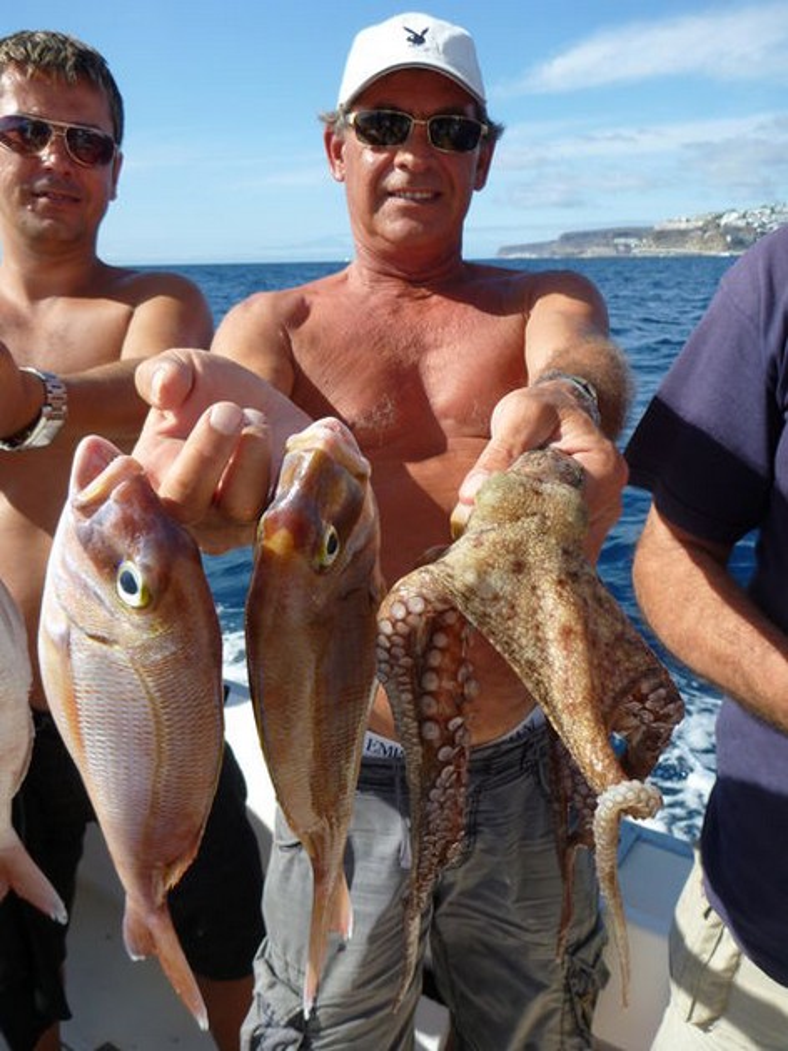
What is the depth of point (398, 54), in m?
0.843
